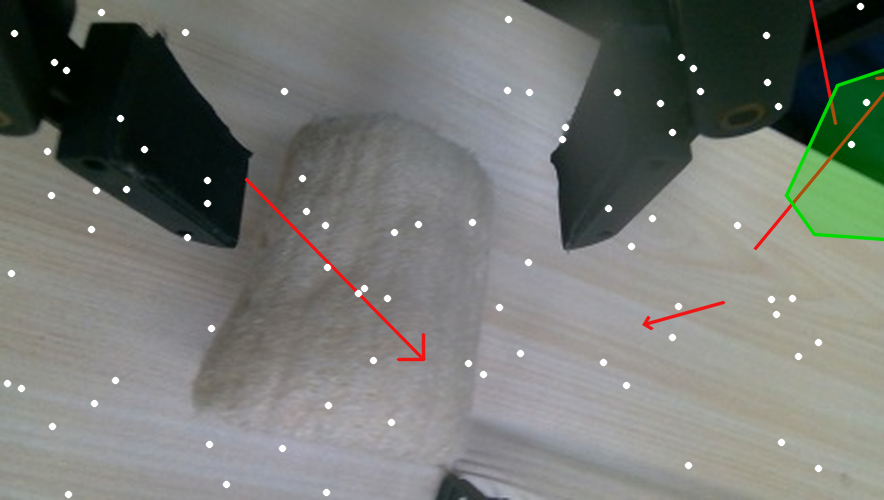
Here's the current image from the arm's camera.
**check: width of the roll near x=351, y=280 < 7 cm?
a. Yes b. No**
a.

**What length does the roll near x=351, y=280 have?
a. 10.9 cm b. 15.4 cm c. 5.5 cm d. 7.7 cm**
d.

